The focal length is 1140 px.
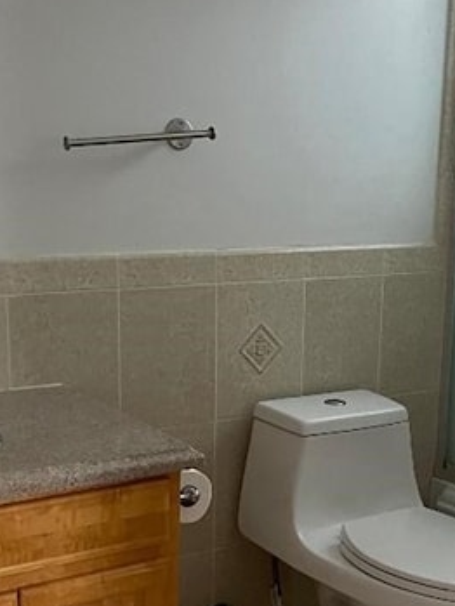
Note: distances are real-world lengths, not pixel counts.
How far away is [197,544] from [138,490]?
2.52 feet

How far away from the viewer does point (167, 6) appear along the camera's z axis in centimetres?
251

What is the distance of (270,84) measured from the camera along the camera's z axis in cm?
266

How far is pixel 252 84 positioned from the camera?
2639mm

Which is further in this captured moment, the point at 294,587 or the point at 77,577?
the point at 294,587

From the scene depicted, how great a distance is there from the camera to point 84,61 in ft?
7.95

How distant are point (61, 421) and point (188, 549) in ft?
2.21

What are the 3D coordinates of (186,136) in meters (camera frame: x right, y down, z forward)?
(-0.08, -0.36, 2.50)

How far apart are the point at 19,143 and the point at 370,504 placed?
1.14m

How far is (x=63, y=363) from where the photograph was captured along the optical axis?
245 centimetres

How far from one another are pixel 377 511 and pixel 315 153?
34.2 inches

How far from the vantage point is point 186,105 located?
8.40ft

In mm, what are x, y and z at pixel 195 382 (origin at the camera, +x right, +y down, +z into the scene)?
(-73, 185, 2634)

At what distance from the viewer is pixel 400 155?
2.89 metres

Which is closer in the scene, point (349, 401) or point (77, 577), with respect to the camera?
point (77, 577)

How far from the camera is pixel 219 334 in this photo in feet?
8.69

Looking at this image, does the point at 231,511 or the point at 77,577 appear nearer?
the point at 77,577

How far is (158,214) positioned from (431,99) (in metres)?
0.84

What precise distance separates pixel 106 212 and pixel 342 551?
0.90m

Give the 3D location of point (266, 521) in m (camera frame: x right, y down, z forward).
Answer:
(0.09, 0.51, 2.62)

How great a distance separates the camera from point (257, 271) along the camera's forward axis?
8.81 ft
